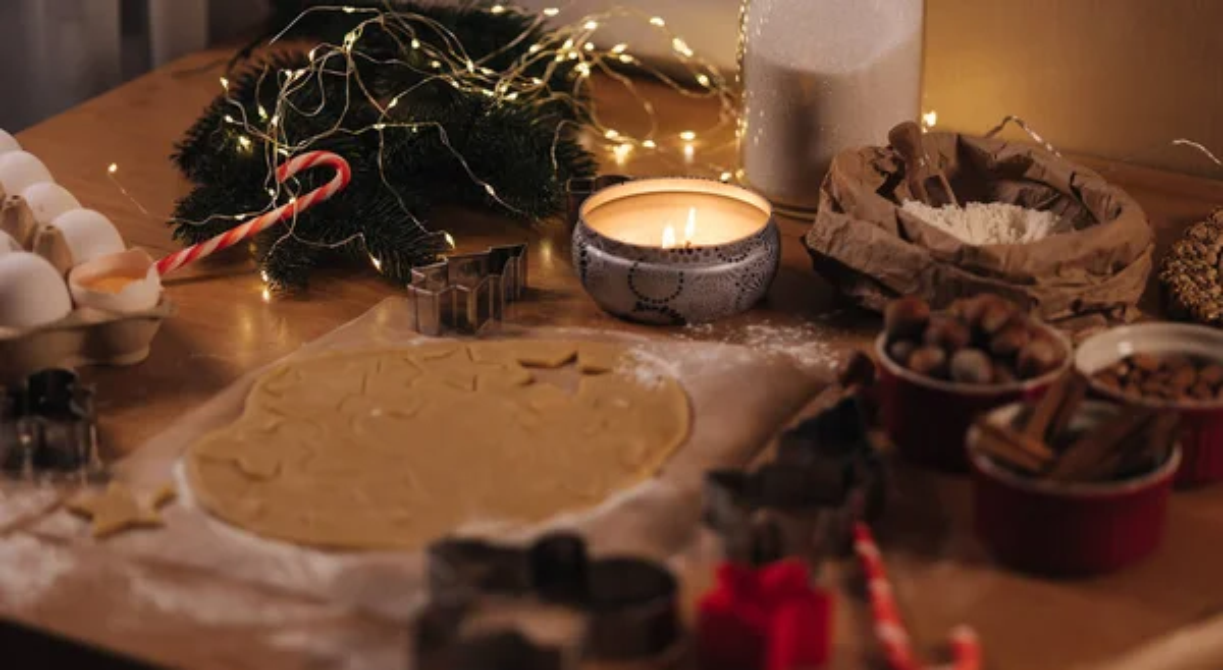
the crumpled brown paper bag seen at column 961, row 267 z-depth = 1.37 m
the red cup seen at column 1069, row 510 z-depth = 1.18 m
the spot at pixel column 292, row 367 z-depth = 1.37 m
